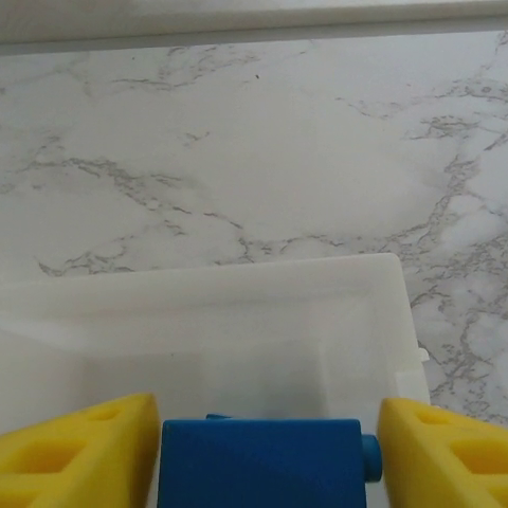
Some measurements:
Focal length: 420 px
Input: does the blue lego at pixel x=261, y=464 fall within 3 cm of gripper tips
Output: yes
